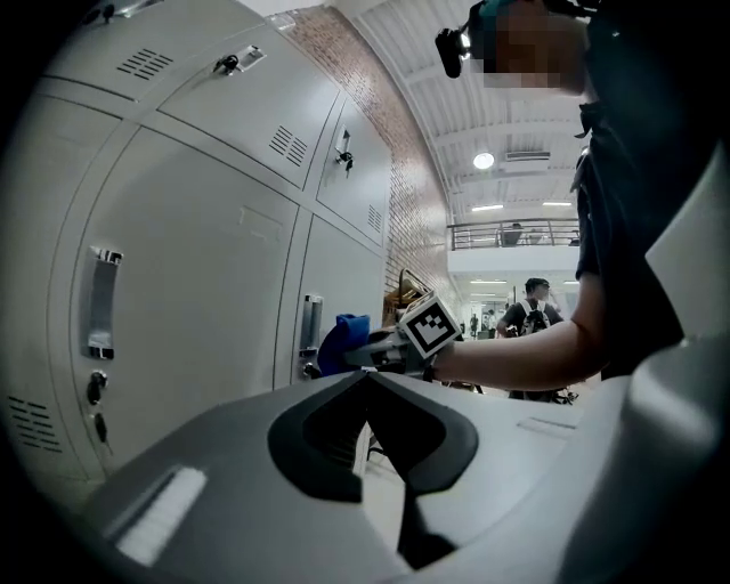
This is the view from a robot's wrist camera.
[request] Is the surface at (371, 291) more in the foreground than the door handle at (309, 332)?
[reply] no
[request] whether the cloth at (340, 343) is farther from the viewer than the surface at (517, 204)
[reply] no
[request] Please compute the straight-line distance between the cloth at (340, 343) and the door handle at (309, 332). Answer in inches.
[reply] 2.4
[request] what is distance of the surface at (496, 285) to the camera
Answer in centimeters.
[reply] 404.6
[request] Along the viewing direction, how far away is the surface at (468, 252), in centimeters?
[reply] 423.1
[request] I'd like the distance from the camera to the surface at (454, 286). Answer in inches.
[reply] 179.2
